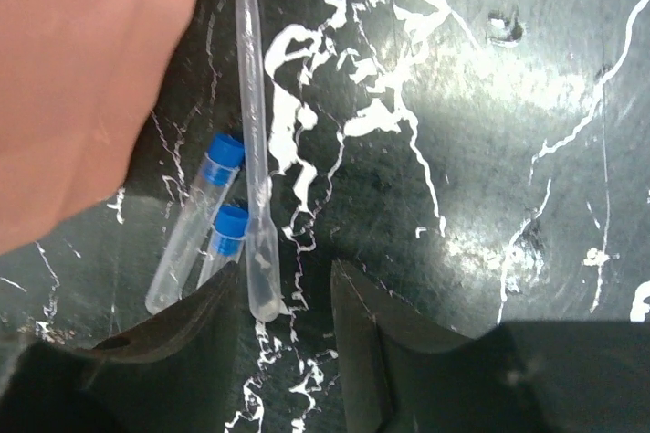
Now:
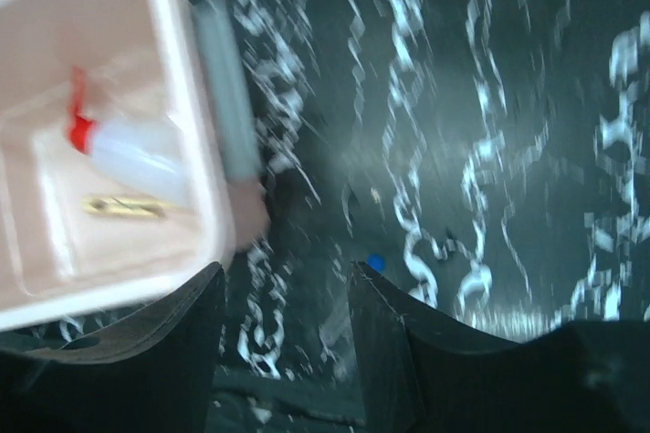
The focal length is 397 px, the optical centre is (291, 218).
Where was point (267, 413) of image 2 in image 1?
out of view
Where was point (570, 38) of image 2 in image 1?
out of view
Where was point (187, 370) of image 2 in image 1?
on the gripper
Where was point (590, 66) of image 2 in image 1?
out of view
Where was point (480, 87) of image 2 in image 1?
out of view
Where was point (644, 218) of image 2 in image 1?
out of view
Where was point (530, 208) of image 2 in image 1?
out of view
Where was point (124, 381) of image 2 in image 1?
on the gripper
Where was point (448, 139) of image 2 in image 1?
out of view
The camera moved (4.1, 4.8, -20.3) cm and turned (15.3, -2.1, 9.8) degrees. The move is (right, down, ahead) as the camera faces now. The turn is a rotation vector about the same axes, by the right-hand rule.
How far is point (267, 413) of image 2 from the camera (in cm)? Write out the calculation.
Same point in image 1: out of view, so can't triangulate
Estimated depth ~ 35.3 cm
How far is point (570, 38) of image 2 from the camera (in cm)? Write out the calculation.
Same point in image 1: out of view, so can't triangulate
Estimated depth ~ 28.3 cm
